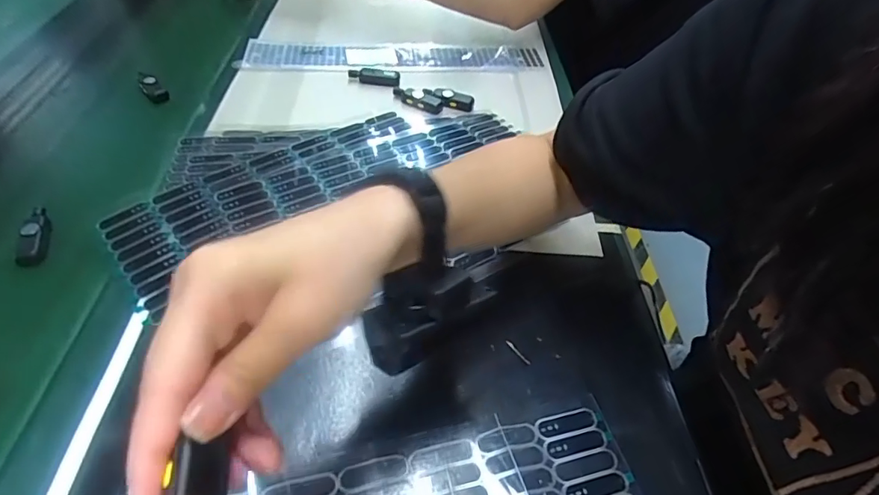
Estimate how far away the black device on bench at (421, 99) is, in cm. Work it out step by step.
Edge pixels: (393, 89), (443, 107)
Real size ≈ 5.8 cm
Apparent size = √((443 - 393)² + (107 - 89)²) = 53 px
Focal length ≈ 500 px
Distance from the camera = focal length · real size / apparent size = 500 · 5.8 / 53 = 54.7 cm
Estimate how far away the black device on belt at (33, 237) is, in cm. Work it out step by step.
Edge pixels: (39, 207), (30, 267)
Real size ≈ 4.7 cm
Apparent size = √((39 - 30)² + (267 - 207)²) = 61 px
Distance from the camera = focal length · real size / apparent size = 500 · 4.7 / 61 = 38.5 cm
